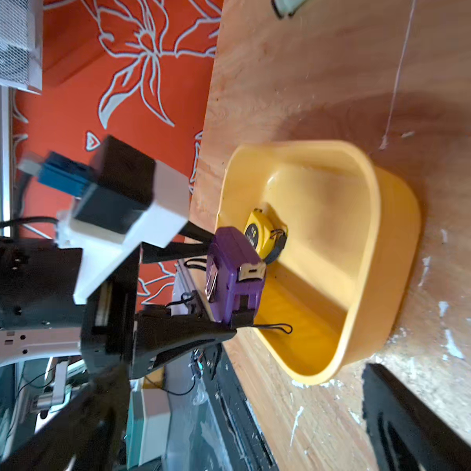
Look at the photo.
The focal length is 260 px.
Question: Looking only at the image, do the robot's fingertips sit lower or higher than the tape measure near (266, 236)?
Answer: Lower.

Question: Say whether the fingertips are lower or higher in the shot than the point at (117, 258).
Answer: Lower.

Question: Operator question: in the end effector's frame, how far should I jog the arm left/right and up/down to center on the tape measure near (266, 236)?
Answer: Right: 18 mm, down: 65 mm.

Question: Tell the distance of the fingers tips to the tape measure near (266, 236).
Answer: 236 mm.

